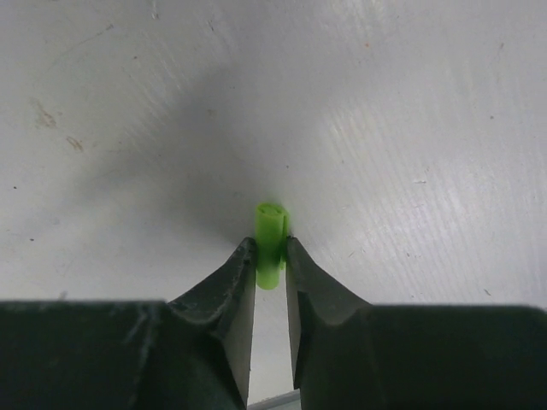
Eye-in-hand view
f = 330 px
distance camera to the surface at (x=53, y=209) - 14.2 centimetres
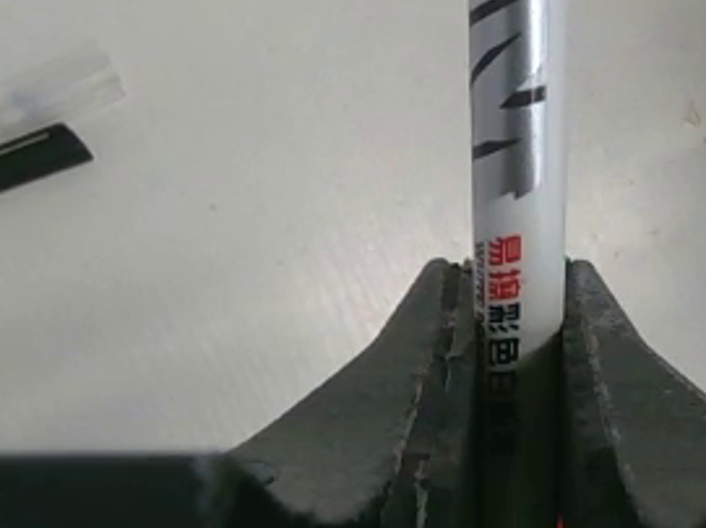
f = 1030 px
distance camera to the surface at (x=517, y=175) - 10.3 centimetres
